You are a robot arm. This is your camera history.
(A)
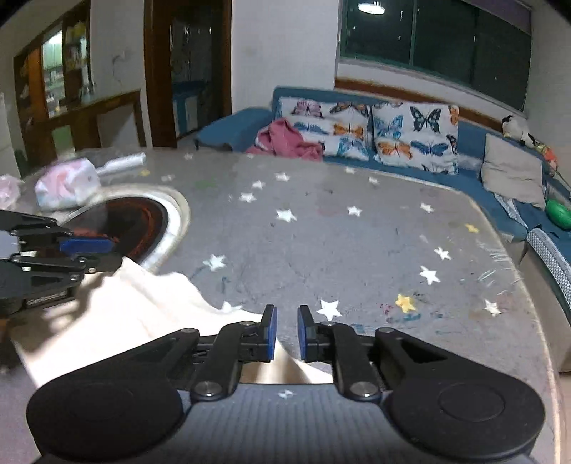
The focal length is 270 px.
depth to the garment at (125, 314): 0.184 meters
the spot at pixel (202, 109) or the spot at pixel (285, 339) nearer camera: the spot at pixel (285, 339)
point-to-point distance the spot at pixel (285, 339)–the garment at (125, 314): 0.133 meters
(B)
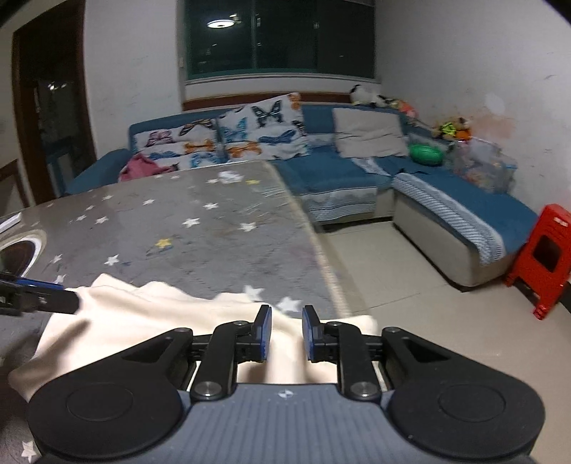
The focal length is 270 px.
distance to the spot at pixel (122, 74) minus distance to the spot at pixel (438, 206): 0.237 meters
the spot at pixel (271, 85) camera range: 2.137 meters
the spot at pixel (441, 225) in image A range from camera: 0.341 meters
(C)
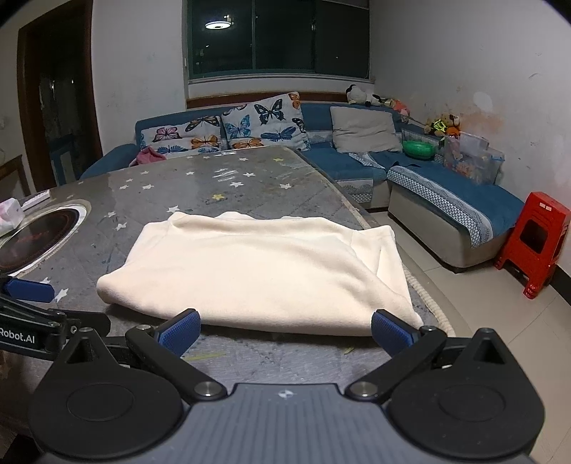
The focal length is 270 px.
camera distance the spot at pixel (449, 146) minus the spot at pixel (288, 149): 0.873 meters
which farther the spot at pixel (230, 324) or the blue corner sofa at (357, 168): the blue corner sofa at (357, 168)
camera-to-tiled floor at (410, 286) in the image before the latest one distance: 1.182 meters
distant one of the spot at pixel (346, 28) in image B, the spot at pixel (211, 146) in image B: the spot at pixel (346, 28) in image B
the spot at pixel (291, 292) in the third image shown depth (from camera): 0.202 meters
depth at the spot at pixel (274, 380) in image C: 0.163 meters
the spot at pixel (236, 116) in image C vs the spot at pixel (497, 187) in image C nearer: the spot at pixel (497, 187) in image C
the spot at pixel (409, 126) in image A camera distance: 1.423 meters
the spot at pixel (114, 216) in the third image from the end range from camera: 0.341 meters
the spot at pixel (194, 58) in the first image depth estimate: 2.943 meters
